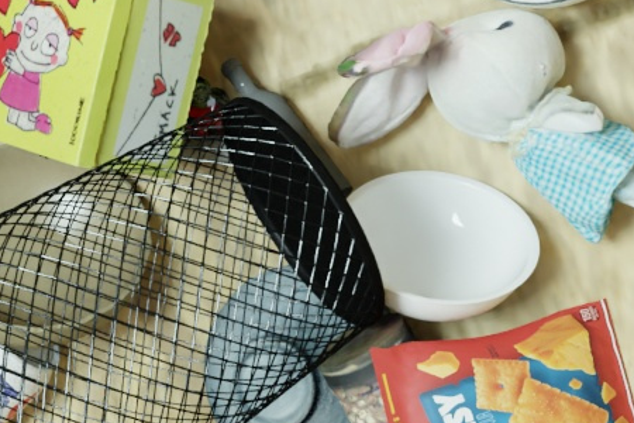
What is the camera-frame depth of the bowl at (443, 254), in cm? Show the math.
Edges: (365, 235), (539, 236)
Physical span parallel to the image plane: about 9.8 cm
Apparent span = sqrt((539 - 365)^2 + (236 - 235)^2) = 174 px
Focal length: about 1290 px
Distance = focal length * physical span / apparent span = 1290 * 9.8 / 174 = 72.7 cm
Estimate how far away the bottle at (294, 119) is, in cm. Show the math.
Edges: (222, 72), (351, 185)
Physical span parallel to the image plane: about 10.6 cm
Apparent span = sqrt((351 - 222)^2 + (185 - 72)^2) = 171 px
Distance = focal length * physical span / apparent span = 1290 * 10.6 / 171 = 80.0 cm
